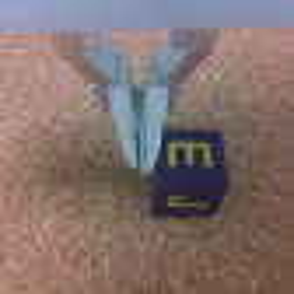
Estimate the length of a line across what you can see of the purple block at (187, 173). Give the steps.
Real size ≈ 3.3 cm
Opposite edges: (155, 173), (225, 173)
Size in the image = 225 - 155 = 70 px
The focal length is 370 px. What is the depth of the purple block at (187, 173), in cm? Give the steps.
Depth = focal length * real size / size in the image = 370 * 3.3 / 70 = 17.4 cm
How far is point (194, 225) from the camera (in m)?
0.20
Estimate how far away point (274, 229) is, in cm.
19.9
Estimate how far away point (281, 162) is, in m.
0.22
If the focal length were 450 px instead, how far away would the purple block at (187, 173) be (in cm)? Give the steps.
Depth = focal length * real size / size in the image = 450 * 3.3 / 70 = 21.2 cm
